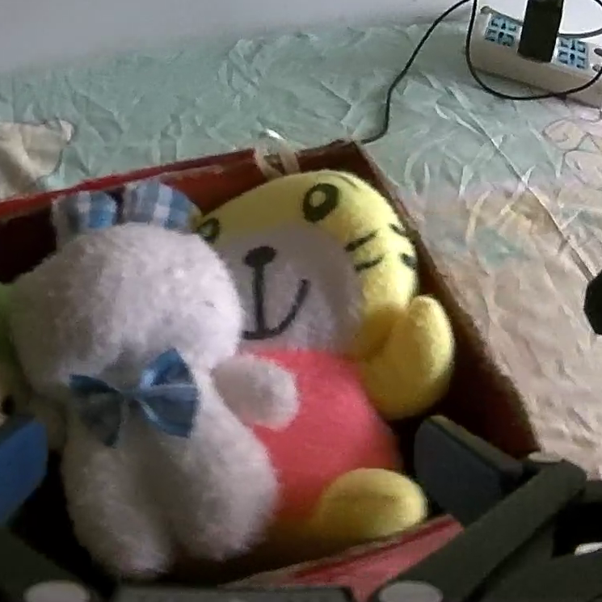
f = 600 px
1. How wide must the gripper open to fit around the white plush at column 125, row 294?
Around 0.065 m.
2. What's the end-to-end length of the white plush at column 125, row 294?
Around 0.106 m.
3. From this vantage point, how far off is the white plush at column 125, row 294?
Around 0.172 m.
